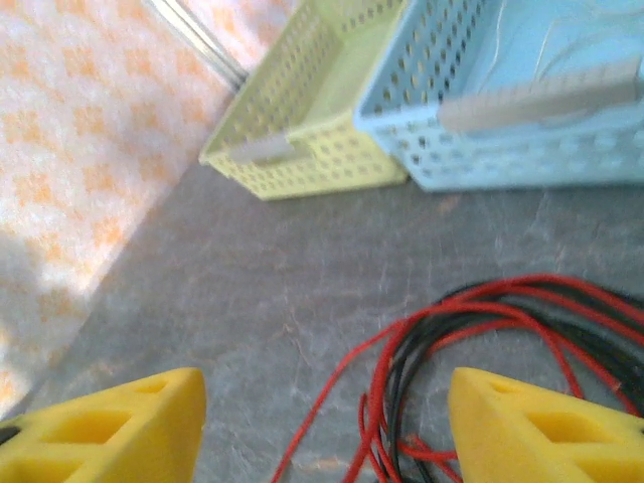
Which way, right or left, should you tell someone standing in front of the camera and facing it to turn so the light blue perforated plastic basket seen at (477, 105) is straight ahead?
left
For someone standing behind the camera and looking the same way, is the light blue perforated plastic basket seen at (477, 105) to their right or left?
right
